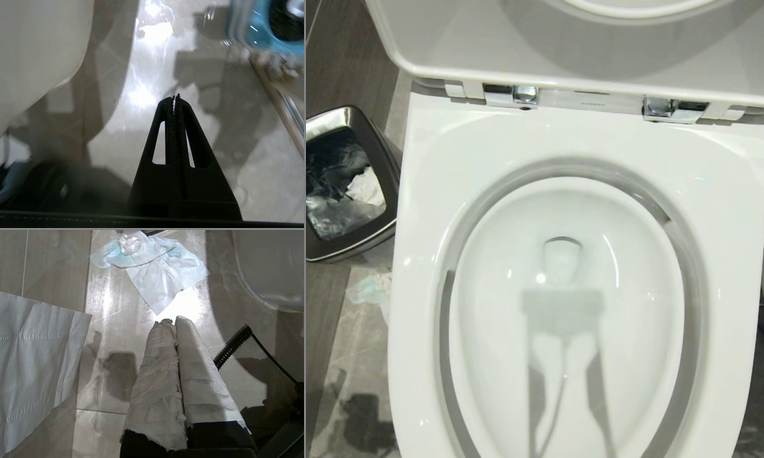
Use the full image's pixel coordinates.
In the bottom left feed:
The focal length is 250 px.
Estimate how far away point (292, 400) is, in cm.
58.9
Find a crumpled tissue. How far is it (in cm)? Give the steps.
Location: (152, 261)
Endpoints: (118, 238), (183, 290)
Size in the image = sqrt((183 - 118)^2 + (290 - 238)^2) = 83 px
Physical size ≈ 19.1 cm
Distance from the camera = focal length * physical size / size in the image = 250 * 19.1 / 83 = 57.5 cm
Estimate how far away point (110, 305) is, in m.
0.584
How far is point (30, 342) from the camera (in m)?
0.167
